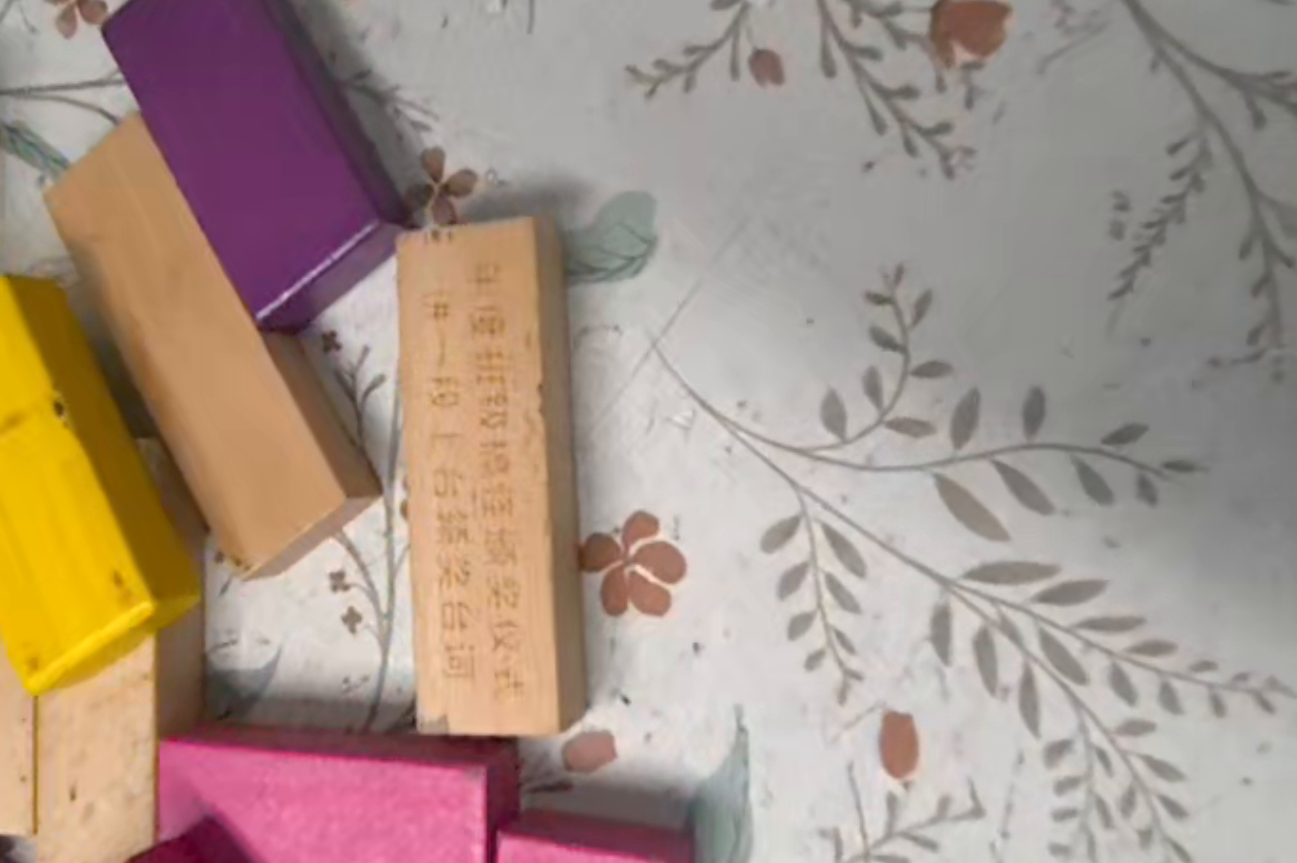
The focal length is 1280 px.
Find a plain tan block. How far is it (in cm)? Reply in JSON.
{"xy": [248, 417], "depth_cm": 21.6}
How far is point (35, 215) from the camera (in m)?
0.24
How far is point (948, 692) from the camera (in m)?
0.19
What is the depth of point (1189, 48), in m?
0.18
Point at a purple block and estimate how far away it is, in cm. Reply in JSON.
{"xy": [272, 164], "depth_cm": 21.4}
